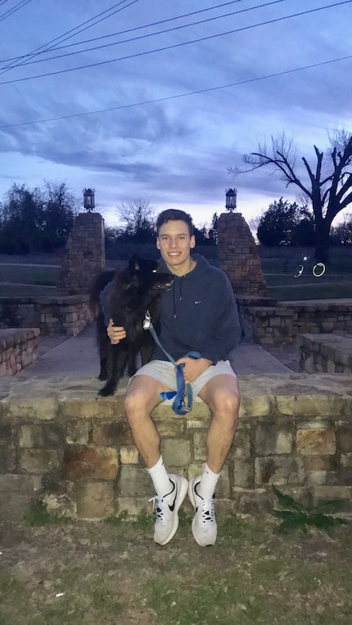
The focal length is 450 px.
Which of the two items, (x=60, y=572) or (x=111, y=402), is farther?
(x=111, y=402)

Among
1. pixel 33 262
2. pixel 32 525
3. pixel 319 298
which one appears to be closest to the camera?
pixel 32 525

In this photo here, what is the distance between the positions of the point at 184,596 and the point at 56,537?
0.79 m

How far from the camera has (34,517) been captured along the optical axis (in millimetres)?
2422

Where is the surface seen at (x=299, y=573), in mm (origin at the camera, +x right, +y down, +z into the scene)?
(552, 1169, 2004)

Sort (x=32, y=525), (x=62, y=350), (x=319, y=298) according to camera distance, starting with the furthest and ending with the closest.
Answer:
(x=319, y=298)
(x=62, y=350)
(x=32, y=525)

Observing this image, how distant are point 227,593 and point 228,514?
601 mm

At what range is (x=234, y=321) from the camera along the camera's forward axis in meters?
2.54

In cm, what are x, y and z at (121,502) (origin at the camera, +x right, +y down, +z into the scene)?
(-30, 106, 248)

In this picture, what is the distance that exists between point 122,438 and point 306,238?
23.6m

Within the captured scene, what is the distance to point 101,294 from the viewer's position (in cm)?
293

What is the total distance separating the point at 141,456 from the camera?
96.0 inches

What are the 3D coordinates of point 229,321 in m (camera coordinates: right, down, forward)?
(0.30, 0.05, 2.53)

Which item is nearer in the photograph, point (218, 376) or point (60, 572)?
point (60, 572)

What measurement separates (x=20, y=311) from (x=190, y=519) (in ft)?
28.5

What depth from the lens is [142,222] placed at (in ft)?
85.1

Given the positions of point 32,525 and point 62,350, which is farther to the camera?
point 62,350

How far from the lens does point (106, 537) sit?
7.59 ft

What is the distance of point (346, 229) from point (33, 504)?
87.0 ft

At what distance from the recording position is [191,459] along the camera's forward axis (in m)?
2.50

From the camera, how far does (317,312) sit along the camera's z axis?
9.78 metres

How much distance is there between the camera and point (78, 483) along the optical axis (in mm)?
2459

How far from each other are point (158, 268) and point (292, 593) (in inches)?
68.7
